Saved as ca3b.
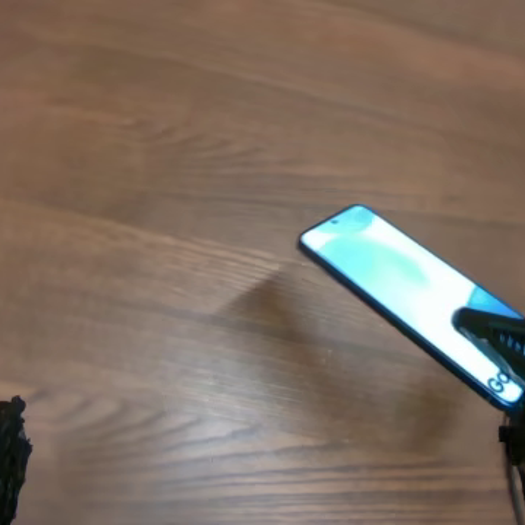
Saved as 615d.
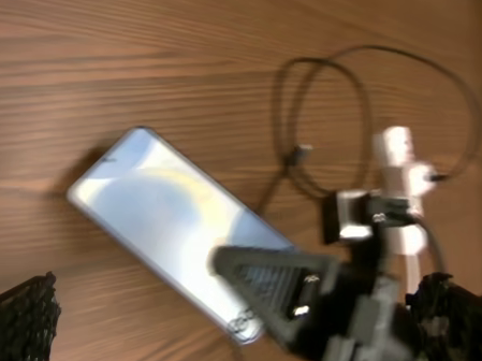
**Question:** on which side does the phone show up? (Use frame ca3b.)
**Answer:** Right

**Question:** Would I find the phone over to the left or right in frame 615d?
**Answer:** Left

